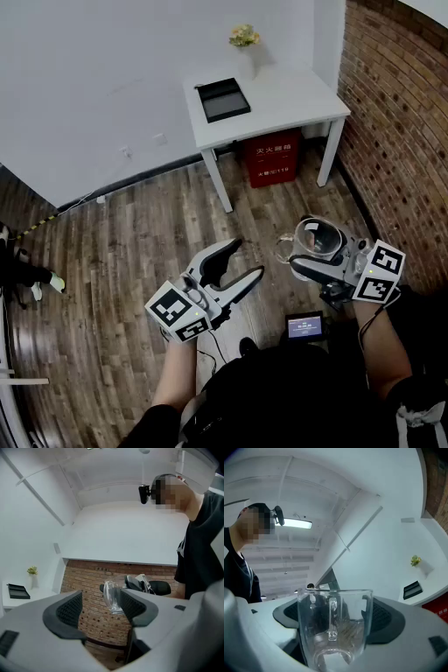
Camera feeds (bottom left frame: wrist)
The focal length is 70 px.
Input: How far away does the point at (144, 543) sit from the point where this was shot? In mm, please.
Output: 960 millimeters
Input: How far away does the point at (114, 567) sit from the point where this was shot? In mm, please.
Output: 1032 millimeters
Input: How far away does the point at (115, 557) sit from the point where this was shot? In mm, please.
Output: 943 millimeters
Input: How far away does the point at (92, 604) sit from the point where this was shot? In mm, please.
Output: 870 millimeters
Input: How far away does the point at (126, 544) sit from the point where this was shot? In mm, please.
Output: 988 millimeters
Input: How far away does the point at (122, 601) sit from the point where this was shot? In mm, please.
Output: 91 millimeters
